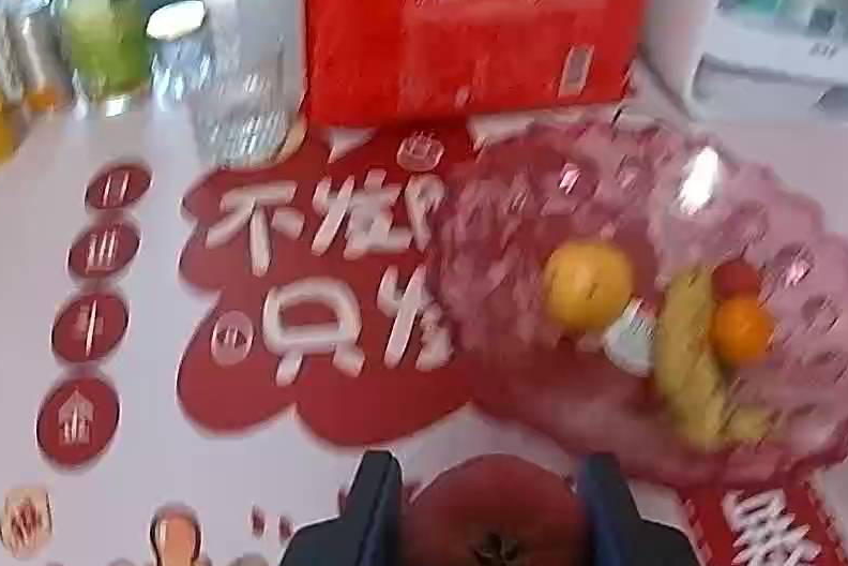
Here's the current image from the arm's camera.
For someone facing the lens head-on, which arm, left or right, could reach the banana @ (693, 363) without crossing their body?
a: left
b: right
a
To move the view from the yellow-orange fruit @ (588, 283) over to the small red fruit @ (738, 280), should the frame pan right or left?
a: right
b: left
a
Seen from the camera, does reaching the small red fruit @ (738, 280) from its right put the hand between the yellow-orange fruit @ (588, 283) and the small red fruit @ (738, 280)?
a: no
b: yes
a
Is more or less of the banana @ (693, 363) found on the photo's right half than on its left half?
a: more
b: less
a
